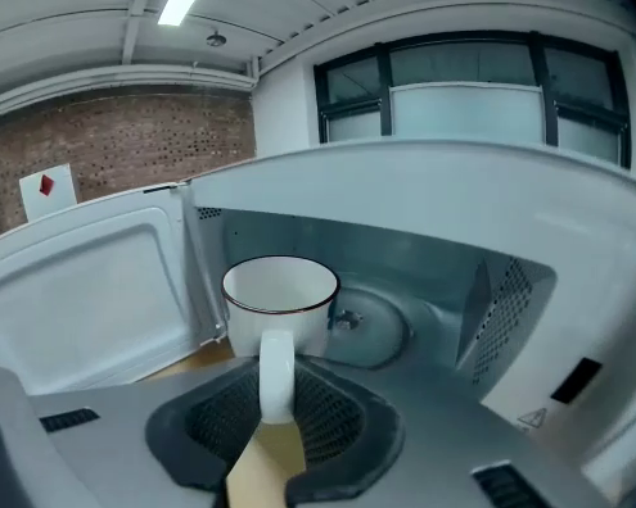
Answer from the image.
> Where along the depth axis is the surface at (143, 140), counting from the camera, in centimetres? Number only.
167.6
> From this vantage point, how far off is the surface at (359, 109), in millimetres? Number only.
2239
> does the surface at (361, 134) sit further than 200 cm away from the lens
Yes.
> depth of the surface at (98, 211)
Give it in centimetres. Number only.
12.7
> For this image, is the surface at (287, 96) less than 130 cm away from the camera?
No.
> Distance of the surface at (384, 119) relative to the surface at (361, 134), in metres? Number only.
0.362
